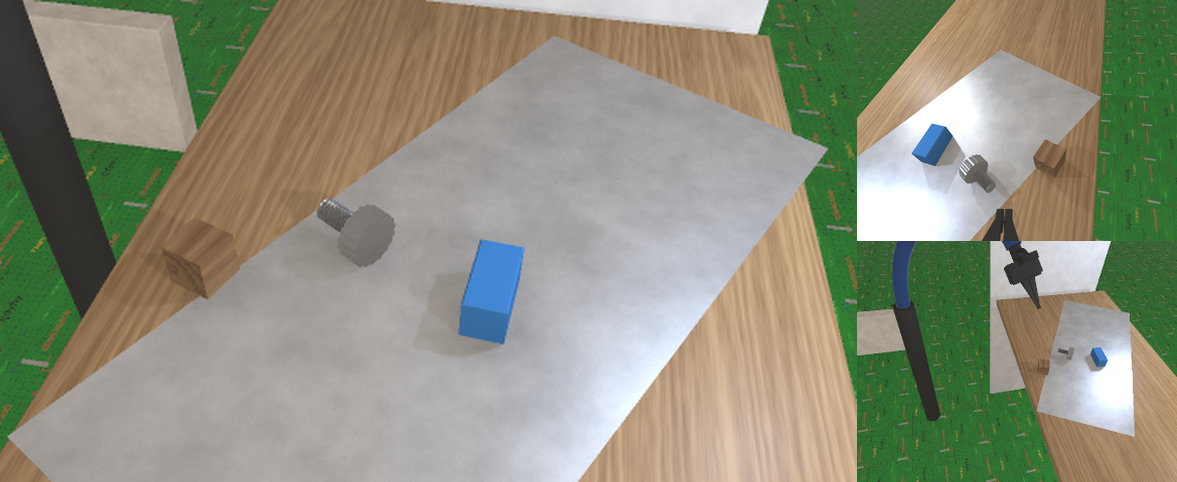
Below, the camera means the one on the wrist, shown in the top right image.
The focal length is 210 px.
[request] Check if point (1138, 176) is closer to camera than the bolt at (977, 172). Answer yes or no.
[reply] no
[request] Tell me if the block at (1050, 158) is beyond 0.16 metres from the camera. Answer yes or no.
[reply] yes
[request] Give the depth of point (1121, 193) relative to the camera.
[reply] about 112.4 centimetres
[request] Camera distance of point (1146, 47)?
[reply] about 175.0 centimetres
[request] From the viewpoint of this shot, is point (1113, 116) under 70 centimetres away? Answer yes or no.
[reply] no
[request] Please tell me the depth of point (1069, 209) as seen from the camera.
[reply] about 32.1 centimetres
